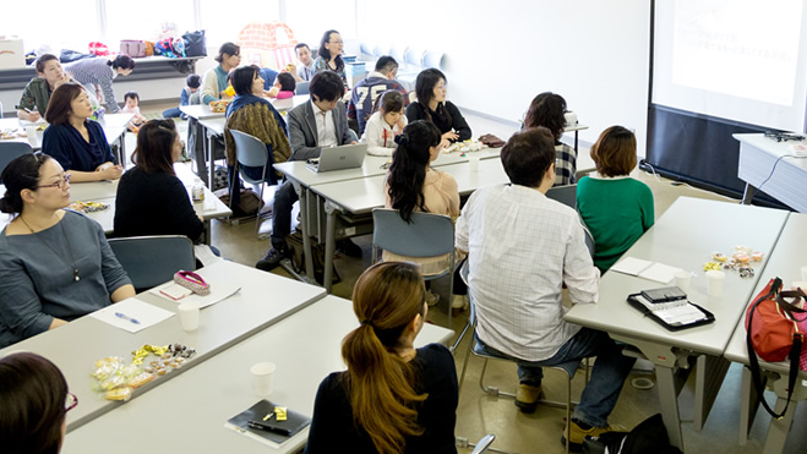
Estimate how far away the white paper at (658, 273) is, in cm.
321.3
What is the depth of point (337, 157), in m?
4.789
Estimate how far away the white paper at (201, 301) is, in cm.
292.2
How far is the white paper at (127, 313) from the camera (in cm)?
275.0
